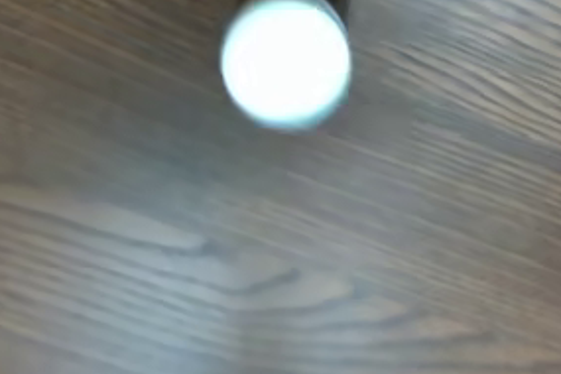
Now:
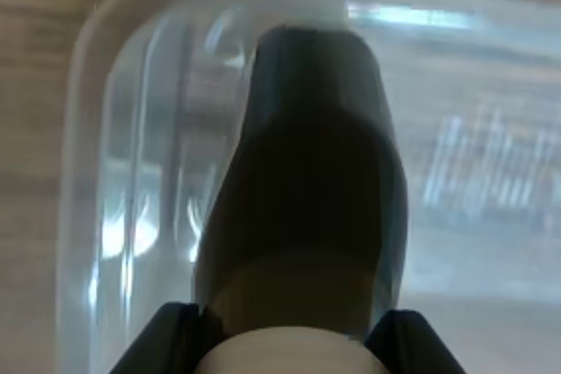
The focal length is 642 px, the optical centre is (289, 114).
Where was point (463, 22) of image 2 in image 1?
out of view
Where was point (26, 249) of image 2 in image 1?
[502, 200]
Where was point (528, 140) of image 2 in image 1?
out of view
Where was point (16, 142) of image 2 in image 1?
[543, 112]
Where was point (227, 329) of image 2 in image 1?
on the gripper
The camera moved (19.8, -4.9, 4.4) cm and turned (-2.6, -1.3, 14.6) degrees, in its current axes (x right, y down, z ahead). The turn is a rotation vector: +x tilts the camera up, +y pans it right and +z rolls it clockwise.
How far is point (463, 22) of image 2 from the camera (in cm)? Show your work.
Same point in image 1: out of view, so can't triangulate
Estimated depth ≈ 20.9 cm
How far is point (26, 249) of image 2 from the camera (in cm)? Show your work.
Same point in image 1: (502, 200)
Lens distortion: small
Without the rotation = (502, 200) rotated by (2.6, 1.3, -14.6) degrees = (529, 113)
Disparity in x = 529 - 26 = 503 px
Pixels from centre = 529 - 289 = 240 px
Depth = (focal length · move right - pixels from centre · move ahead) / disparity = (642 · 19.8 - 240 · 4.4) / 503 = (12711.6 - 1056) / 503 = 11655.6 / 503 = 23.2 cm
